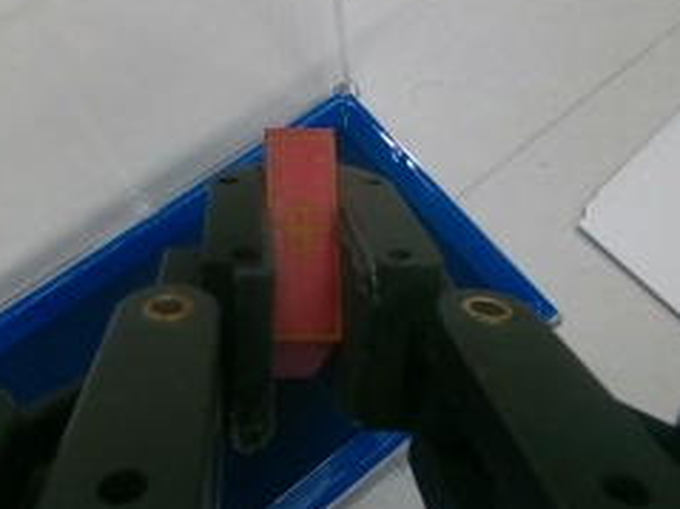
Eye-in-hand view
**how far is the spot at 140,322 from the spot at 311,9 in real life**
16.1 centimetres

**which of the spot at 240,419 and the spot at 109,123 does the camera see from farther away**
the spot at 109,123

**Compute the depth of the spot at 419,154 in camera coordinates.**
19.2 centimetres

